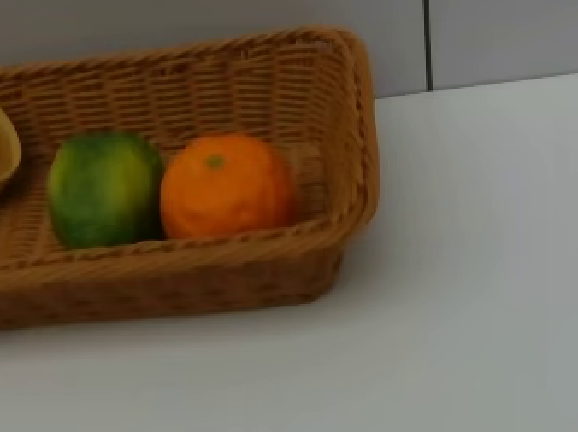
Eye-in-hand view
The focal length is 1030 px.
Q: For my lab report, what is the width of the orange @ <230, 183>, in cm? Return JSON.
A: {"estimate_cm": 7}
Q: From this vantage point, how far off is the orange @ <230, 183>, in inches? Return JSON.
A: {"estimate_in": 21}
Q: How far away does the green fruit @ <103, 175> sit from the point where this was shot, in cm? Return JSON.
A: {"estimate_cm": 54}
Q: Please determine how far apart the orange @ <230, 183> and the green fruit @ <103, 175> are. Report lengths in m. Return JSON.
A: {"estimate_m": 0.07}
